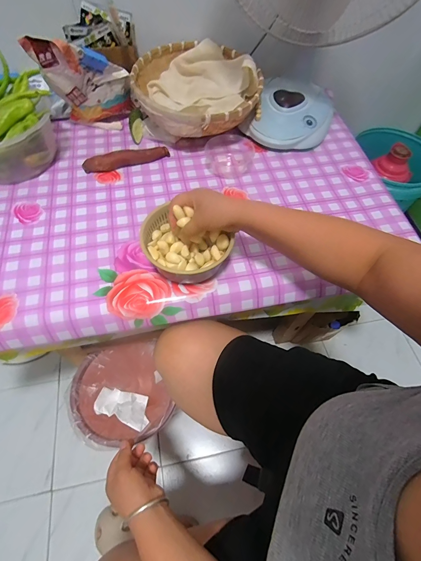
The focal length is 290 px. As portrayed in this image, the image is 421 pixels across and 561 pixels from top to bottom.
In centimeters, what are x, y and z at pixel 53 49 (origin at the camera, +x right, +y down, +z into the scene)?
(-29.8, -44.0, 54.4)

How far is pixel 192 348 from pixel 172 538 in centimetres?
24.6

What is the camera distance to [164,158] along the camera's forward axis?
2.221ft

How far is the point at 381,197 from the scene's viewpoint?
0.635 meters

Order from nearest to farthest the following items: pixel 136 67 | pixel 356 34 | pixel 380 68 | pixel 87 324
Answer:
1. pixel 87 324
2. pixel 356 34
3. pixel 136 67
4. pixel 380 68

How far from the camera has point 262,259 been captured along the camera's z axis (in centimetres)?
54.6

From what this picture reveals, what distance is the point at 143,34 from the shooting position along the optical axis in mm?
736

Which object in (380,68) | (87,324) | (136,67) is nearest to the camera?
(87,324)

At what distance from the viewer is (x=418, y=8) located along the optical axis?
81.5 cm

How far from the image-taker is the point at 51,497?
0.780m

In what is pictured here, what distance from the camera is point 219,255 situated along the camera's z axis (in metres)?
0.489

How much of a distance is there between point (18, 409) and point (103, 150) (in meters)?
0.829

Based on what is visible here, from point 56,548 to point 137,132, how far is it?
3.466ft

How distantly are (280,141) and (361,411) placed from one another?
624 millimetres

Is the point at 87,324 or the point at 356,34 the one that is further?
the point at 356,34

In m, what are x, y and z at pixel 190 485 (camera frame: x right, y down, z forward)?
(-0.056, 0.578, 0.807)

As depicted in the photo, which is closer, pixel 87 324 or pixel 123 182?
pixel 87 324

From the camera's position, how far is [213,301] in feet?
1.672

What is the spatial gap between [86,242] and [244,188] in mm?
351

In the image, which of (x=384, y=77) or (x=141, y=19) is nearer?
(x=141, y=19)

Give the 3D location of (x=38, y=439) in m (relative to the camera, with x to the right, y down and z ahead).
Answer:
(-0.517, 0.479, 0.863)

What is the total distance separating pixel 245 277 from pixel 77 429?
49.3cm

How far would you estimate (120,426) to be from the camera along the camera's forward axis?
64.0cm
